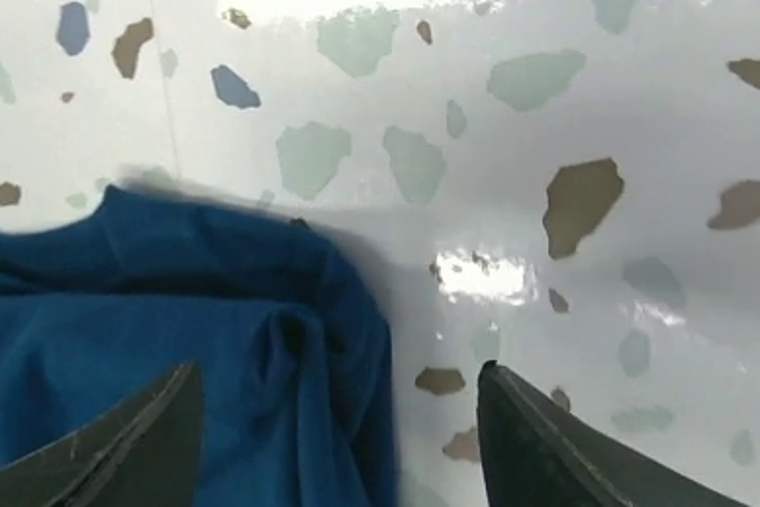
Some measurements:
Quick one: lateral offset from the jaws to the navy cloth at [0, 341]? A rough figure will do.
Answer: Roughly 0.09 meters to the left.
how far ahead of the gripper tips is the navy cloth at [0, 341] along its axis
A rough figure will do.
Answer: 0.04 meters.
